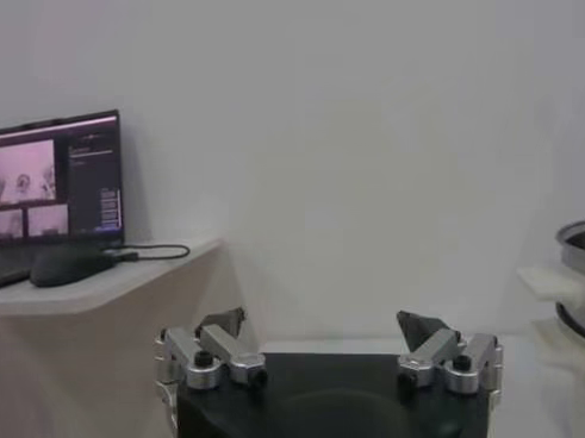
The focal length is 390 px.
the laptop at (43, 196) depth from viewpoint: 801 millimetres.
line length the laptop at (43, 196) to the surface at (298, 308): 559 millimetres.
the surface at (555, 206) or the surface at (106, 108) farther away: The surface at (106, 108).
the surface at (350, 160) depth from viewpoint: 680 millimetres.
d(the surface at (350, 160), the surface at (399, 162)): 83 millimetres.
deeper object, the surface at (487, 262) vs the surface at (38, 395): The surface at (38, 395).
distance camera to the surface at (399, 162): 659 millimetres.
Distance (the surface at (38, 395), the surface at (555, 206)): 1126 millimetres.
